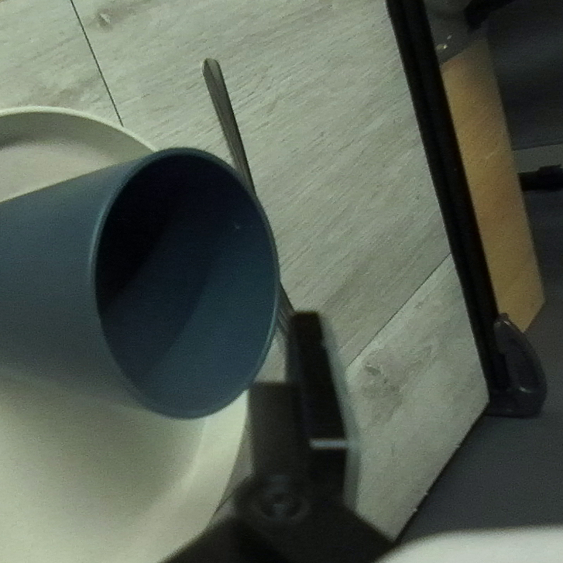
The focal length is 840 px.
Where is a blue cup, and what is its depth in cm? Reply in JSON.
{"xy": [75, 293], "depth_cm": 25.2}
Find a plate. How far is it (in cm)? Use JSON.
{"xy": [13, 491], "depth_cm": 39.9}
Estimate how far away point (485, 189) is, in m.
0.77
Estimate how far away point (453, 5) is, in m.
0.69
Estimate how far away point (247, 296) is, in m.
0.32
